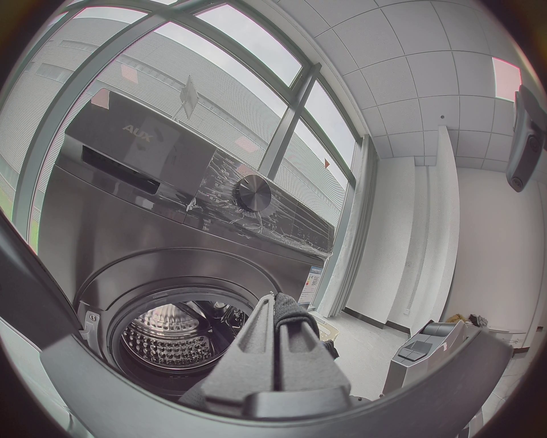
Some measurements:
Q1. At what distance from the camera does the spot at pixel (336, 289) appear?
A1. 168.4cm

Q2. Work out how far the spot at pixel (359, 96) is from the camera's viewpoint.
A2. 144.2cm

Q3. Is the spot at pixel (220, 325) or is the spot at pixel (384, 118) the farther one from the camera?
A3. the spot at pixel (384, 118)

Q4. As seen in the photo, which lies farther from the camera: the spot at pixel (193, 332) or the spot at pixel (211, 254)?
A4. the spot at pixel (193, 332)

